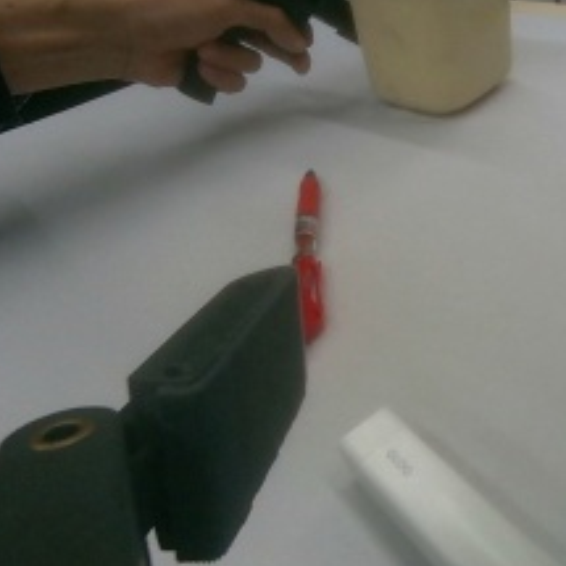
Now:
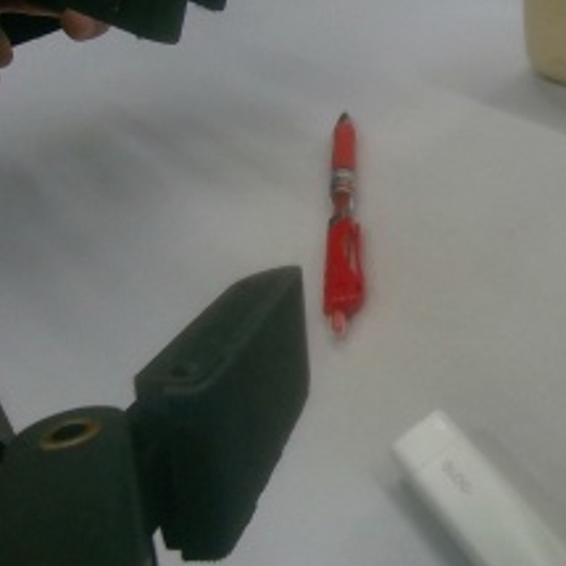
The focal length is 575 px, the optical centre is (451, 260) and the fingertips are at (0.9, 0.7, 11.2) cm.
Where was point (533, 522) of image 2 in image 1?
[478, 504]
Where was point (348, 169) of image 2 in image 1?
[312, 215]
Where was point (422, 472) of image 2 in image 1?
[368, 461]
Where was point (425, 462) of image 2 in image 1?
[371, 451]
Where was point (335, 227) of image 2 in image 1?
[297, 263]
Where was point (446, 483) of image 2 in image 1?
[390, 468]
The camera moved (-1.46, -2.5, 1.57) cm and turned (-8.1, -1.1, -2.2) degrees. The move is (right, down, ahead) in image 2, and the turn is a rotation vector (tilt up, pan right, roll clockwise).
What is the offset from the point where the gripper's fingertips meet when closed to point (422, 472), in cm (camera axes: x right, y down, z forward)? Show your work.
Same point in image 1: (368, 461)
Lens distortion: small
Without the rotation = (368, 461) rotated by (8.1, 1.1, 2.2) degrees = (376, 370)
Shift in y = 370 - 472 = -102 px
Pixels from centre = 370 - 260 = 110 px
Depth = (focal length × move down - pixels from centre × move ahead) / shift = (575 × (-2.5) - 110 × 1.57) / (-102) = (-1437.5 - 172.7) / (-102) = -1610.2 / (-102) = 15.8 cm
Right of the camera = (x - centre x) × depth / focal length = (422 - 451) × 15.8 / 575 = -0.8 cm
Down from the camera = (y - centre y) × depth / focal length = (472 - 260) × 15.8 / 575 = 5.8 cm
From the fingertips = (right, down, depth) - fingertips = (-0.8, 5.8, 15.8) - (0.9, 0.7, 11.2) = (-1.7, 5.1, 4.6) cm
If I closed now, would that point be between the fingertips? no
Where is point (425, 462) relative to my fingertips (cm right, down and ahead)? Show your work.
Same point in image 1: (371, 451)
Lens distortion: small
Without the rotation = (371, 451) rotated by (8.1, 1.1, 2.2) degrees = (379, 361)
Shift in y = 361 - 462 = -101 px
Pixels from centre = 361 - 260 = 101 px
Depth = (focal length × move down - pixels from centre × move ahead) / shift = (575 × (-2.5) - 101 × 1.57) / (-101) = (-1437.5 - 158.57) / (-101) = -1596.07 / (-101) = 15.8 cm
Right of the camera = (x - centre x) × depth / focal length = (425 - 451) × 15.8 / 575 = -0.7 cm
Down from the camera = (y - centre y) × depth / focal length = (462 - 260) × 15.8 / 575 = 5.6 cm
From the fingertips = (right, down, depth) - fingertips = (-0.7, 5.6, 15.8) - (0.9, 0.7, 11.2) = (-1.6, 4.9, 4.6) cm
If I closed now, would that point be between the fingertips? no
